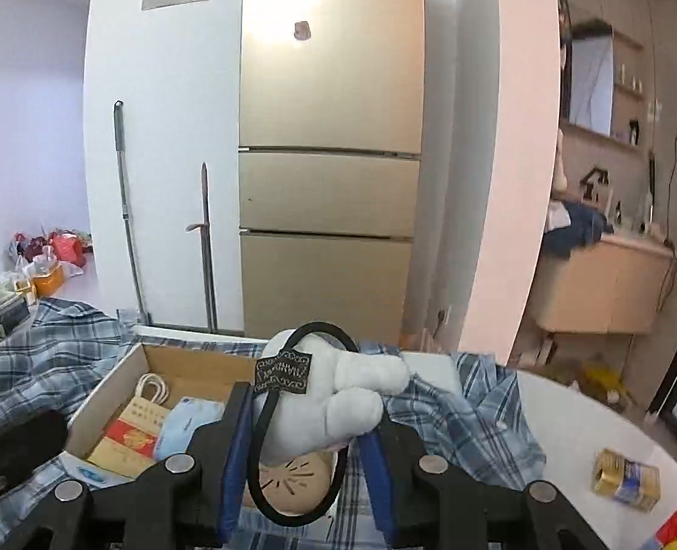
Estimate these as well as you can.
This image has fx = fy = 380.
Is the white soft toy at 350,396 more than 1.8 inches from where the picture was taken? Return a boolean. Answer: True
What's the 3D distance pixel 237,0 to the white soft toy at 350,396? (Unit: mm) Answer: 1727 millimeters.
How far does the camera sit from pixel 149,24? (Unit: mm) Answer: 1261 millimeters.
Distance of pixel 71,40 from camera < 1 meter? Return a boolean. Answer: False
